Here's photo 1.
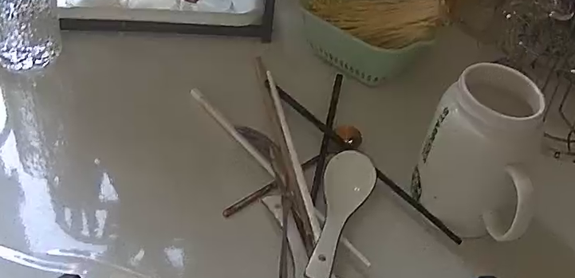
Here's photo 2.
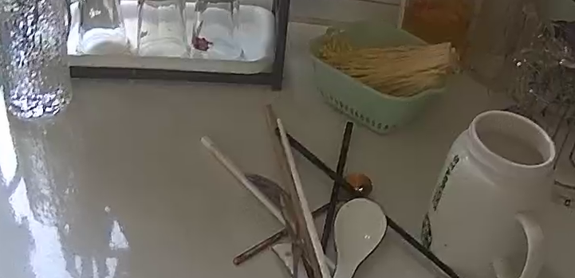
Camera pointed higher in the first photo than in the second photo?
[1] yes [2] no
[2]
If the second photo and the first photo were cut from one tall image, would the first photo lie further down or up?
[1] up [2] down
[2]
